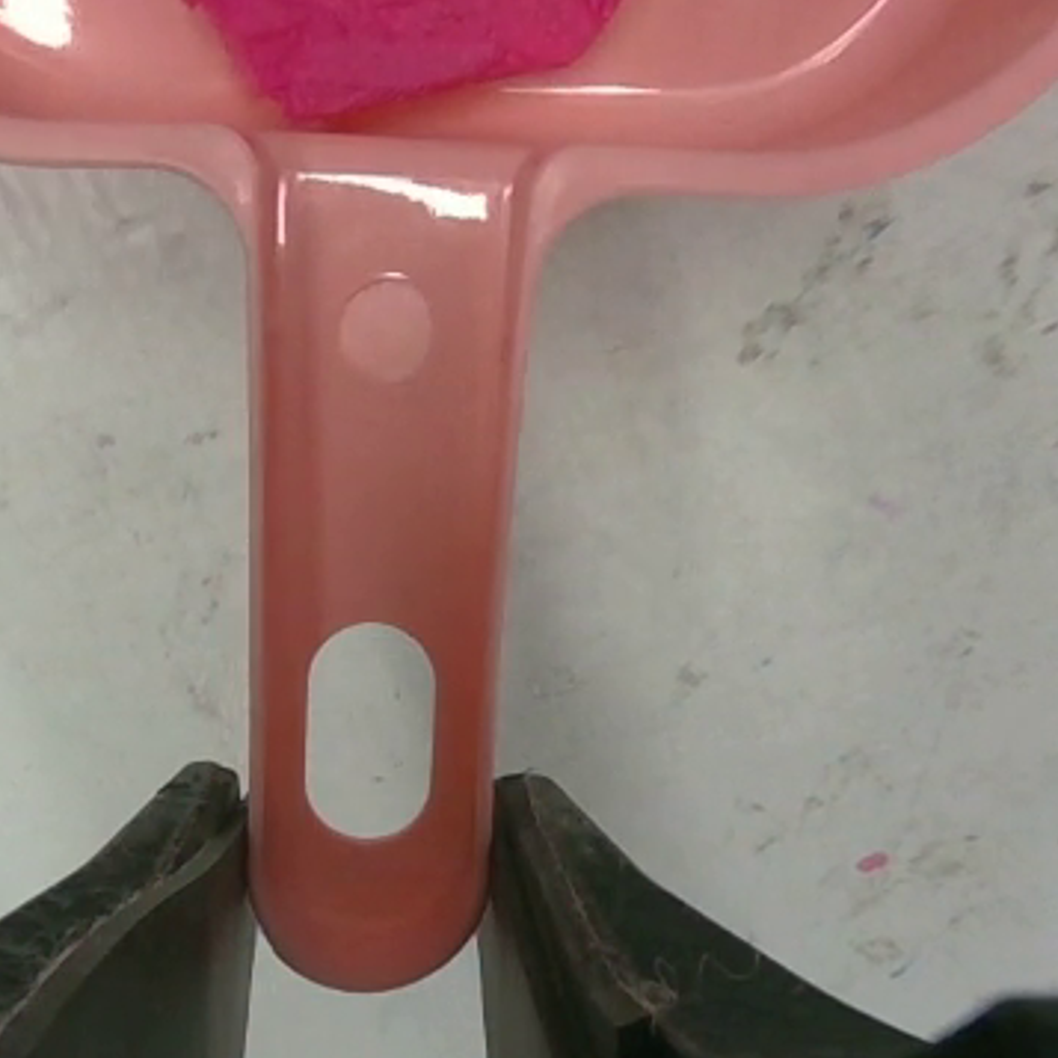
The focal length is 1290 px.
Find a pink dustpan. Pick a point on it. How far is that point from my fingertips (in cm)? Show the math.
Where the fingertips would meet: pixel (364, 802), depth ≈ 14.9 cm
Pink dustpan: pixel (813, 60), depth ≈ 13.0 cm
Ahead = object depth − fingertip depth = 13.0 − 14.9 = -1.9 cm
Right of the fingertips ≈ 4.6 cm
Down from the fingertips ≈ -7.8 cm
Straight-line distance = √(ahead² + right² + down²) = √((-1.9)² + 4.6² + (-7.8)²) = 9.3 cm
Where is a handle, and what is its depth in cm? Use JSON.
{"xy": [395, 259], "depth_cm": 11.5}
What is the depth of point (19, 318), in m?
0.19
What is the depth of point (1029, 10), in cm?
11.3
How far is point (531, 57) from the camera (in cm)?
12.9
